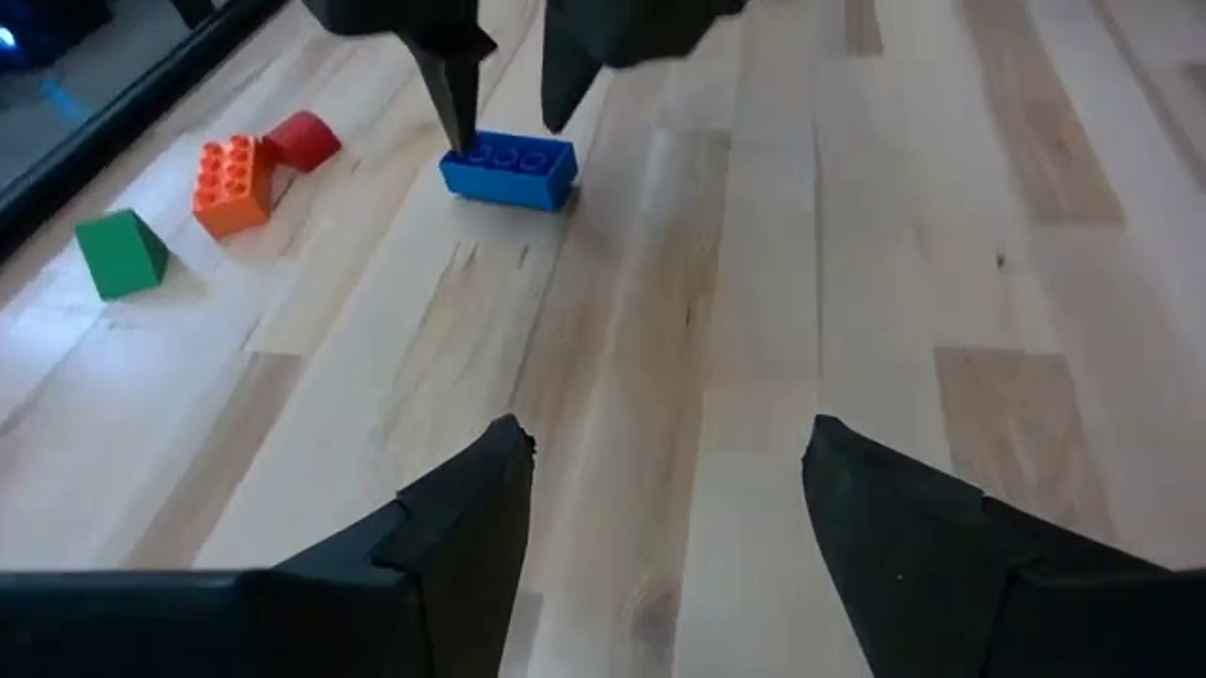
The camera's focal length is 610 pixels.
<question>Were the red block at pixel x=304, y=136 swapped with the green block at pixel x=119, y=249, would the red block at pixel x=304, y=136 move toward the right side of the frame?</question>
<answer>no</answer>
<question>Scanning the photo from the right edge inward, does the red block at pixel x=304, y=136 show up earlier than the blue brick at pixel x=511, y=172?</question>
<answer>no</answer>
<question>If the robot pushed the blue brick at pixel x=511, y=172 sideways toward the green block at pixel x=119, y=249, would it push to the right or left, as seen by the camera?</question>
<answer>left</answer>
<question>To retreat from the orange block at pixel x=232, y=181, should a gripper at the image's centre head right or left in the picture?</question>
<answer>right</answer>
<question>For the orange block at pixel x=232, y=181 to be deleted by the crop, which half of the frame should be trimmed off, left or right?</question>
<answer>left</answer>
